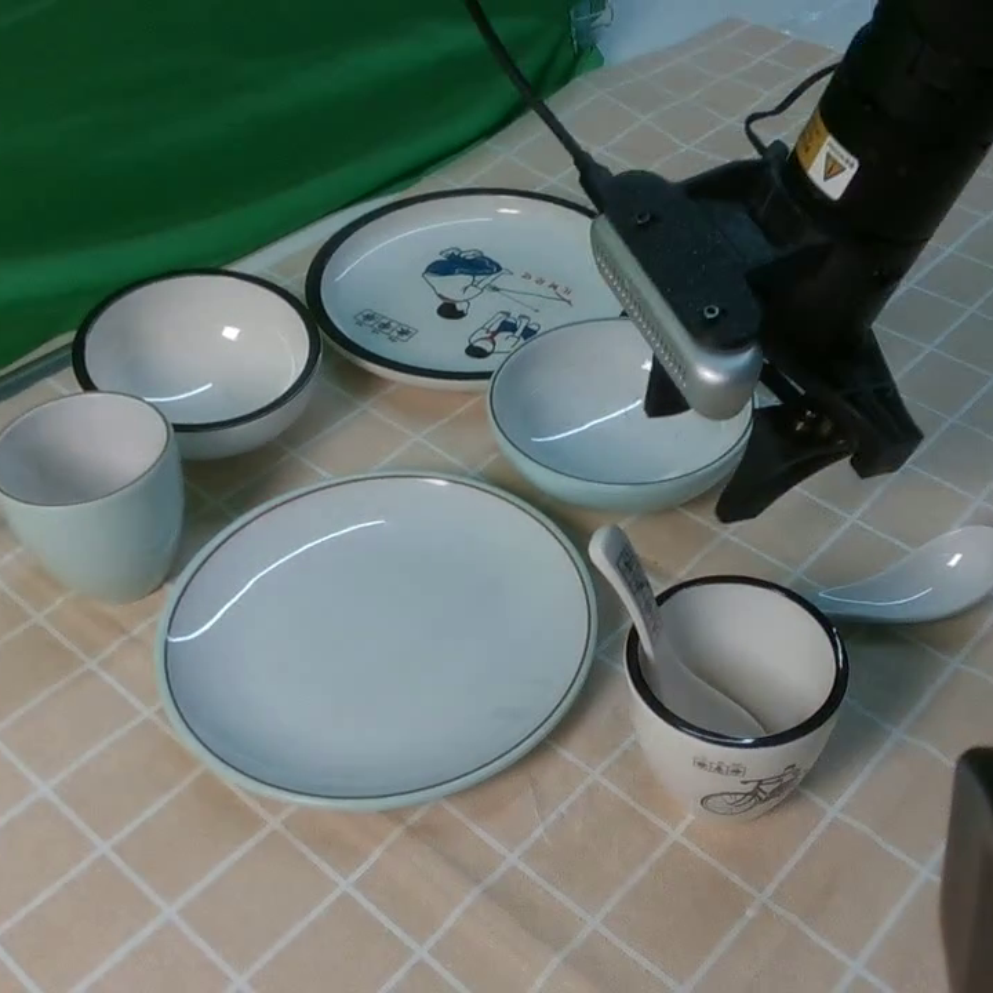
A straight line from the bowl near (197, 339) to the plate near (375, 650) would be 20.5 centimeters long.
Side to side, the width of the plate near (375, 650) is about 17.9 centimeters.
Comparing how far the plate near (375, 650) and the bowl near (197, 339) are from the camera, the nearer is the plate.
